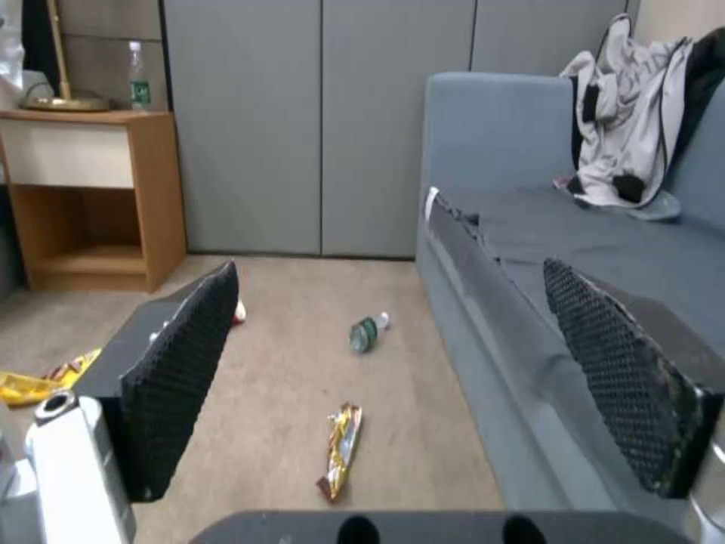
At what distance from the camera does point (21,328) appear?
That's 100.9 centimetres.
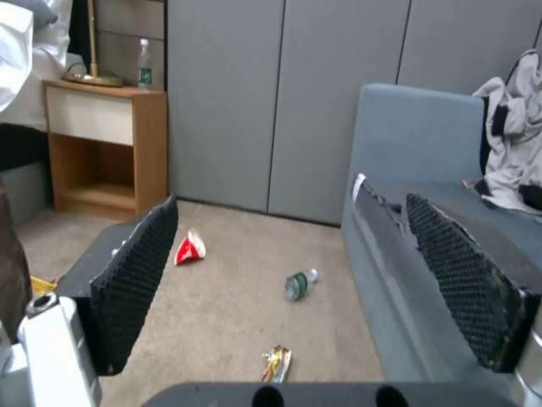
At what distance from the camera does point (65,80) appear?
That's 115.5 centimetres.
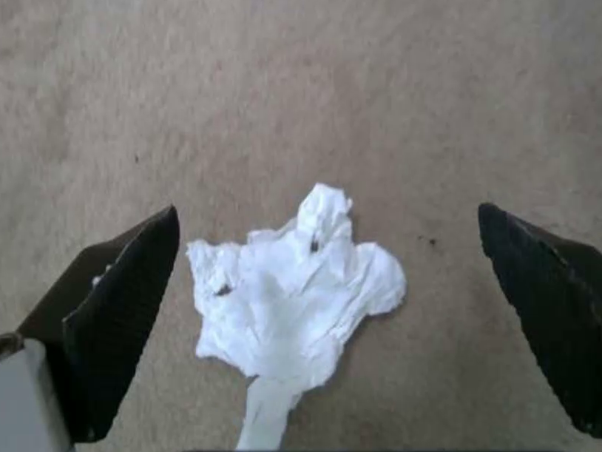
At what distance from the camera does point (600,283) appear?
That's 7.8 centimetres.
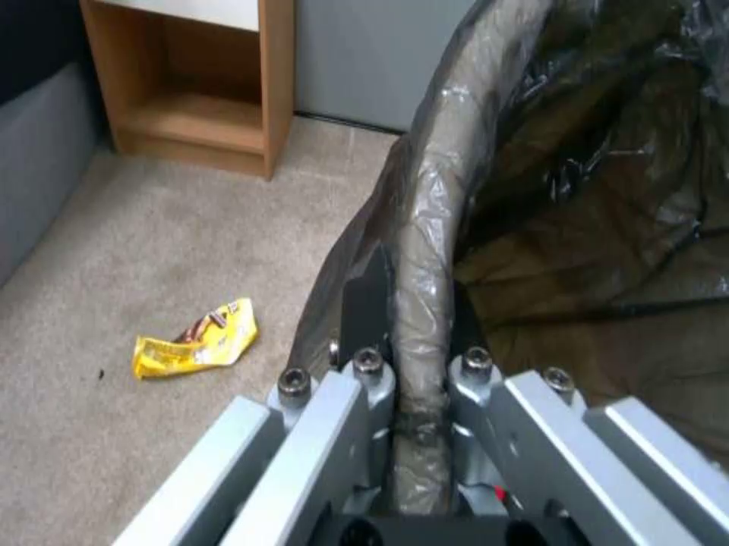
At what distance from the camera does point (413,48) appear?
That's 103.7 centimetres.
